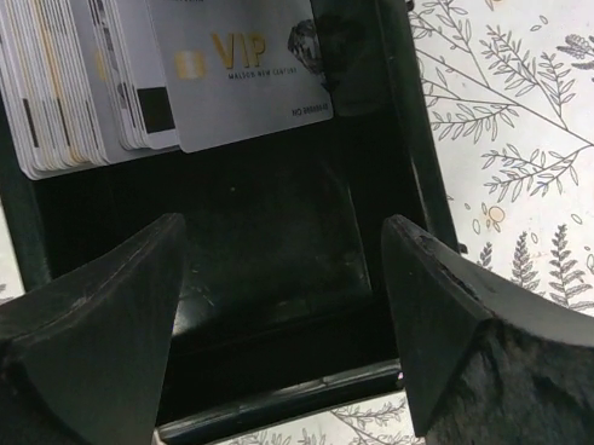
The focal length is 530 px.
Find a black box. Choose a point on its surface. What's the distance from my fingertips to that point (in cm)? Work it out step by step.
Where the fingertips would meet: pixel (282, 225), depth ≈ 14.9 cm
Black box: pixel (286, 197), depth ≈ 22.3 cm
Forward = object depth - fingertip depth = 22.3 - 14.9 = 7.4 cm
Right of the fingertips ≈ 0.1 cm
Down from the fingertips ≈ -0.3 cm
Straight-line distance = √(forward² + right² + down²) = √(7.4² + 0.1² + (-0.3)²) = 7.4 cm
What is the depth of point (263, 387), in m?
0.193
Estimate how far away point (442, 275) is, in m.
0.096
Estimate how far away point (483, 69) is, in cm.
23.3
